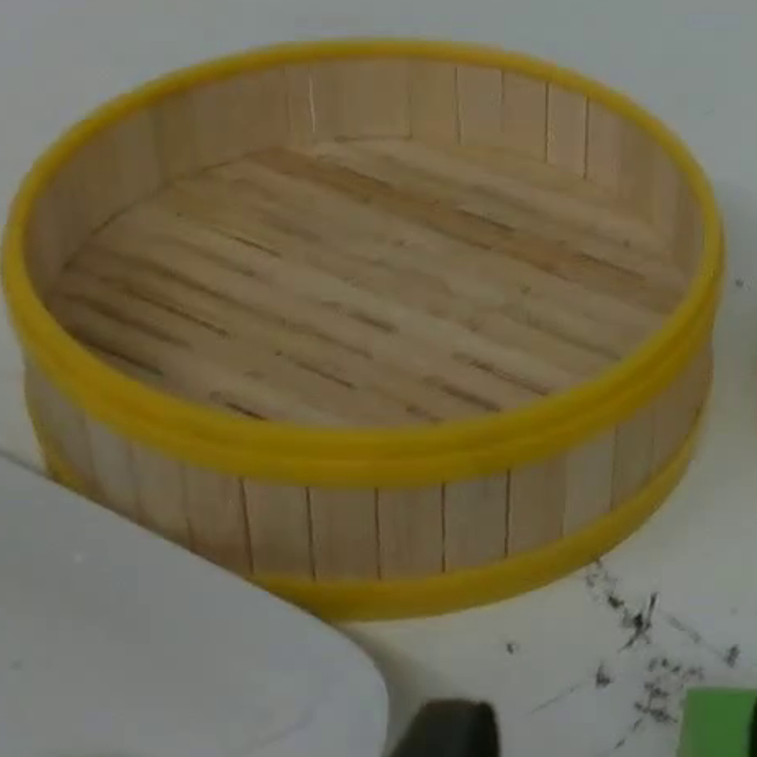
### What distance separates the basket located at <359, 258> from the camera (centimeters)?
50.8 cm.

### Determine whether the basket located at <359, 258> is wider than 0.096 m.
Yes.

